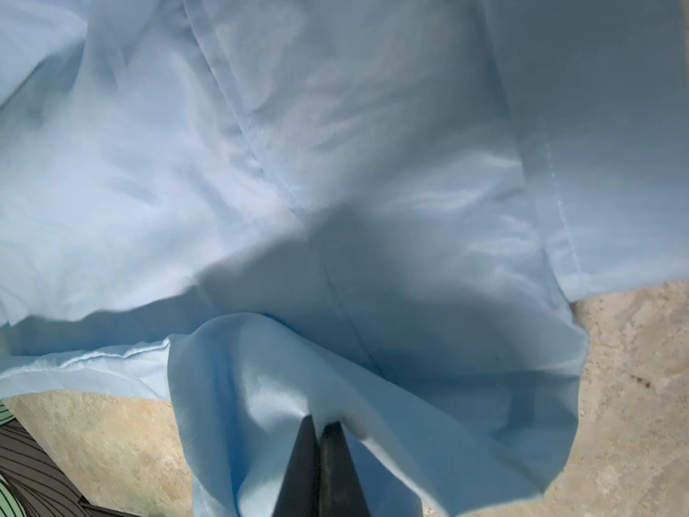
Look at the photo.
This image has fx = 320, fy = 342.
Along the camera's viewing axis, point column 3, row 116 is 17.8 centimetres out.
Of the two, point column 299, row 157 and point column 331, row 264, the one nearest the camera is point column 299, row 157.
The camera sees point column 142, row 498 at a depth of 47.1 centimetres.
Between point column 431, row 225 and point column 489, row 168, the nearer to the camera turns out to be point column 489, row 168.
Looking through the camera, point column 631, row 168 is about 8.8 centimetres away.
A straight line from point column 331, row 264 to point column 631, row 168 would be 11.2 centimetres long.
